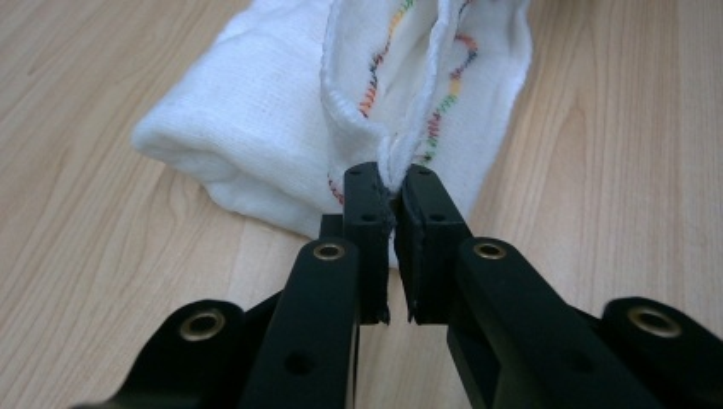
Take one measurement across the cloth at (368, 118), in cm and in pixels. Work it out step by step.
Physical span ≈ 14.4 cm
Opposite edges: (144, 118), (508, 118)
Span in the image = 508 - 144 = 364 px
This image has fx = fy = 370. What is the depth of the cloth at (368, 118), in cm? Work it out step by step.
Distance from the camera = focal length × physical span / span in the image = 370 × 14.4 / 364 = 14.6 cm
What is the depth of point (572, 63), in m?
0.170
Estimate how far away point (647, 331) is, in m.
0.057
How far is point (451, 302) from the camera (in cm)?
8.4
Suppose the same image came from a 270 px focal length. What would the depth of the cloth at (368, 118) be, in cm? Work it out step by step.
Distance from the camera = focal length × physical span / span in the image = 270 × 14.4 / 364 = 10.7 cm
